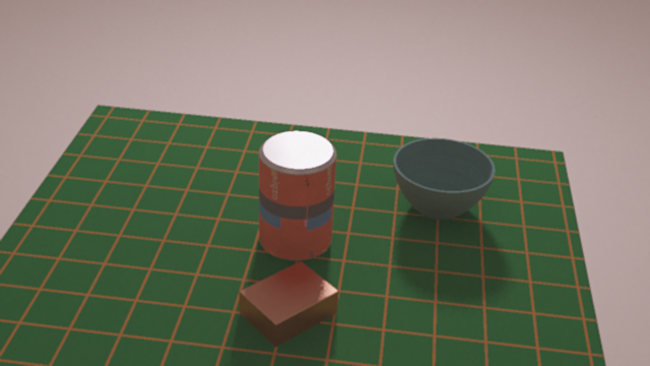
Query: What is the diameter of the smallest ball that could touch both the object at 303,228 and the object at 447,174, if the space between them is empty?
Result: 3 in
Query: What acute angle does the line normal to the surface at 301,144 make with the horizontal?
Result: 90 degrees
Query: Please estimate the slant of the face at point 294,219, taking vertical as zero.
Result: 0 degrees
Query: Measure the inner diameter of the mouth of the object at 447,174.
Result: 4 in
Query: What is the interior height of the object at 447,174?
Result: 2 in
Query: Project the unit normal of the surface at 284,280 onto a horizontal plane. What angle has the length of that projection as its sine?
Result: 0 degrees
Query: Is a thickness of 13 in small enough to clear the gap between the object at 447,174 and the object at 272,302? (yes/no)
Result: no
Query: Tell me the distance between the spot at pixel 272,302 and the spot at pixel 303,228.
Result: 4 in
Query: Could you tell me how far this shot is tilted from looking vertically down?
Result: 56 degrees
